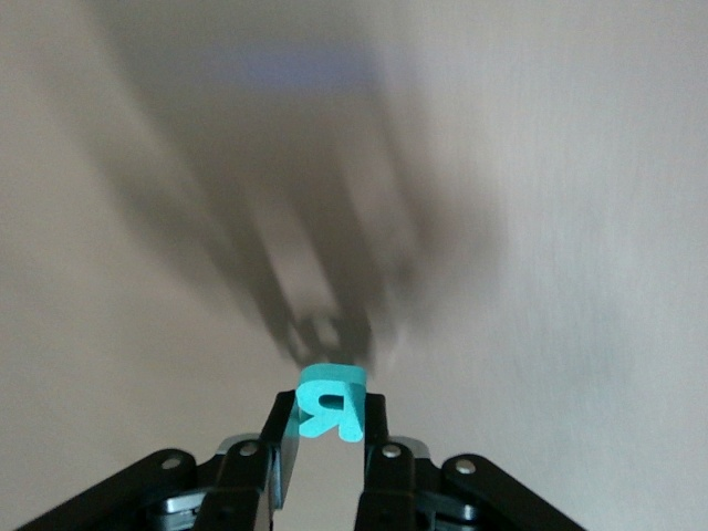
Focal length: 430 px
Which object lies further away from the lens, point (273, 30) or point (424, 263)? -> point (424, 263)
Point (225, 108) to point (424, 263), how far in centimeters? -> 8.5
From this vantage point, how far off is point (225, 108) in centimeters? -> 14.0
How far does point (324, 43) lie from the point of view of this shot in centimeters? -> 12.6
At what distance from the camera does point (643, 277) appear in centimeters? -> 14.0
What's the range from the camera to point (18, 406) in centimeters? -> 23.8
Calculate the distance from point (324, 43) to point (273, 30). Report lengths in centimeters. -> 1.6
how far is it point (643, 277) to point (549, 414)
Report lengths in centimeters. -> 6.7
